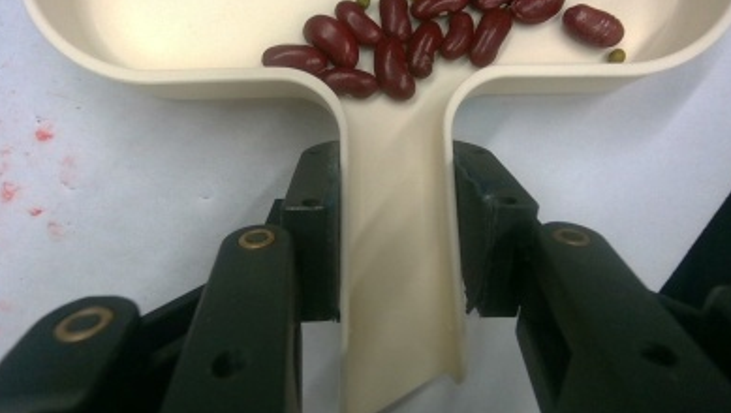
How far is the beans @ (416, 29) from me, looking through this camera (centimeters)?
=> Around 10.7 cm
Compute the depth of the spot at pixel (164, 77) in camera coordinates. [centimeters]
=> Around 8.8 cm
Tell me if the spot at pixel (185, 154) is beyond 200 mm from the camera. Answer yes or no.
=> No
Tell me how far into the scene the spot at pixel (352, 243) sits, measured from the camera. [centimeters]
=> Around 10.0 cm
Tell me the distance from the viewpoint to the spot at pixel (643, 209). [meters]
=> Around 0.110 m
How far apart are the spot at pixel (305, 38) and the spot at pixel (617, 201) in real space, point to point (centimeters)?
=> Around 9.5 cm
